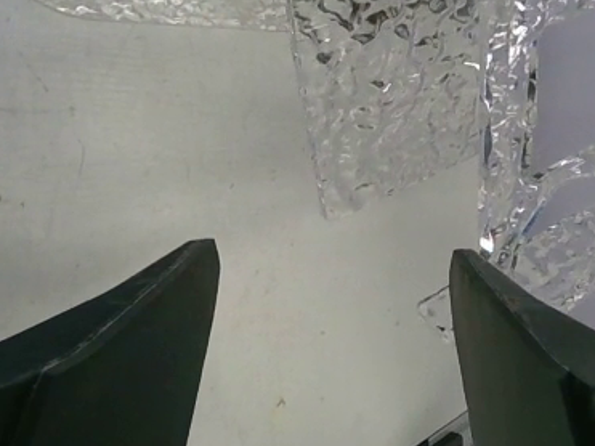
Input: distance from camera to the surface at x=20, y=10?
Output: Approximately 12.2 inches.
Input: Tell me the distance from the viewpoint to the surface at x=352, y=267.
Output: Approximately 20.3 inches.
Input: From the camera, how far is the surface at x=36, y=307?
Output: The camera is 13.1 inches from the surface at x=36, y=307.
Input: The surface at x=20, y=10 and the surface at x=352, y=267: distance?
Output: roughly 12.0 inches
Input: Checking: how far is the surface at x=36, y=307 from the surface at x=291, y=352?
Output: Estimated: 7.7 inches.
